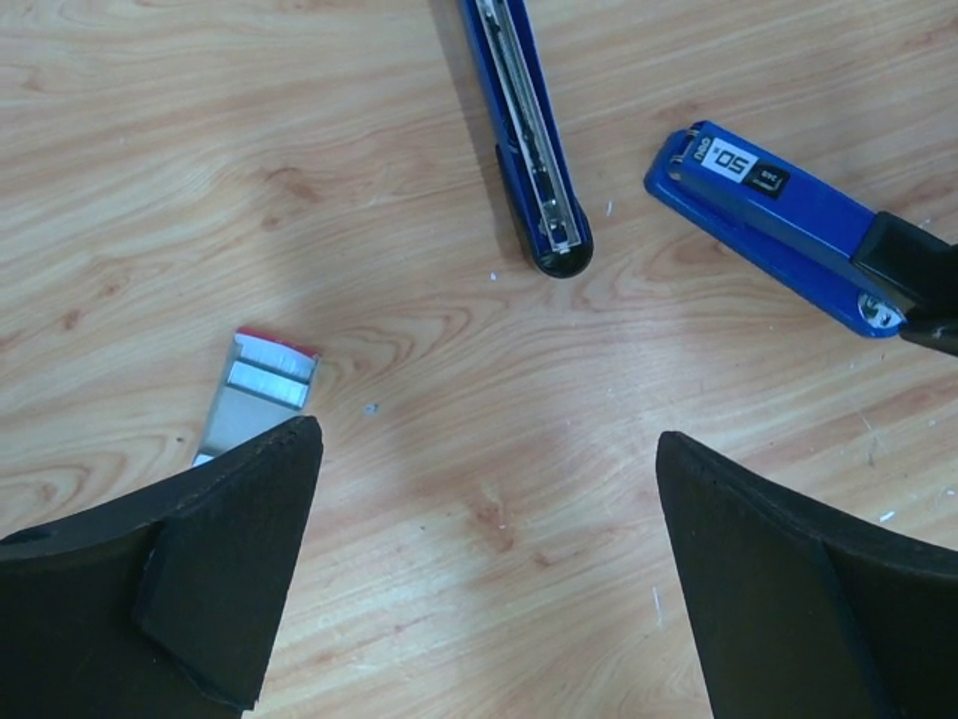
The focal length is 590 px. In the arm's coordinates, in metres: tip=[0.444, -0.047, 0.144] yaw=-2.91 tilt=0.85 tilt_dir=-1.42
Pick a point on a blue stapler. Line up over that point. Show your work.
Blue stapler: at (870, 268)
Going straight down, the gripper lands at: (464, 396)
Gap right in the image ≈ 0.164 m
Gap up in the image ≈ 0.059 m
Image right, in the arm's axes = (cos(yaw), sin(yaw)) = (cos(-2.91), sin(-2.91)) = (-0.973, -0.230)
Image up, in the arm's axes = (-sin(yaw), cos(yaw)) = (0.230, -0.973)
Move = gap right * image right + gap up * image up = 0.164 * (-0.973, -0.230) + 0.059 * (0.230, -0.973) = (-0.146, -0.095) m
Goal = tip + move = (0.444, -0.047) + (-0.146, -0.095) = (0.298, -0.142) m
Length of the move = sqrt((-0.146)^2 + (-0.095)^2) = 0.174 m
Lined up to begin with (within 0.02 m)? 0.174 >= 0.02, so no
